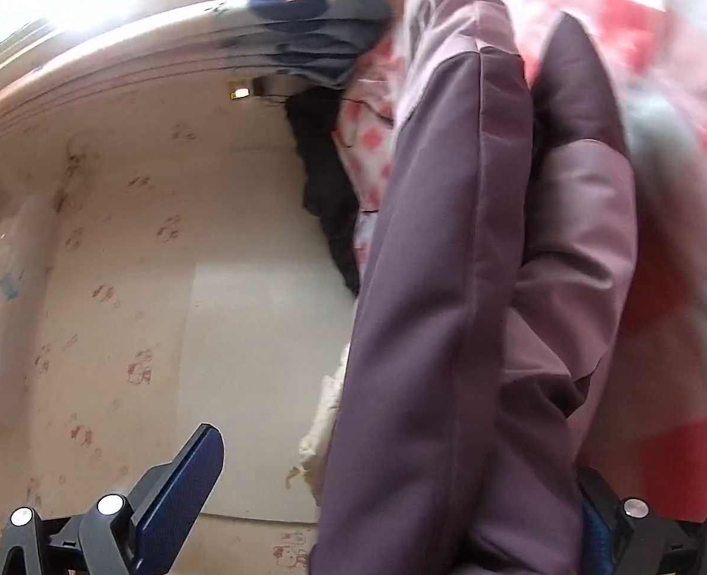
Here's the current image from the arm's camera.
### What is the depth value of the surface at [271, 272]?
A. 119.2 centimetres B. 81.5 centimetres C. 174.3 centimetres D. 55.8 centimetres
A.

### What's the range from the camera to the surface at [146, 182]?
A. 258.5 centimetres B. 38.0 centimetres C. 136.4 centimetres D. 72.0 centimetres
C.

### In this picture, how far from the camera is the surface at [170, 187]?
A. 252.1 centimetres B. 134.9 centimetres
B.

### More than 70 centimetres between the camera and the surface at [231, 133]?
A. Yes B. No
A.

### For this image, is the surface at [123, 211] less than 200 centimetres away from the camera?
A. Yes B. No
A.

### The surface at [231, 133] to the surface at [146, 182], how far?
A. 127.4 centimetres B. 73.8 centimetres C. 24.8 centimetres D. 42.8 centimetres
D.

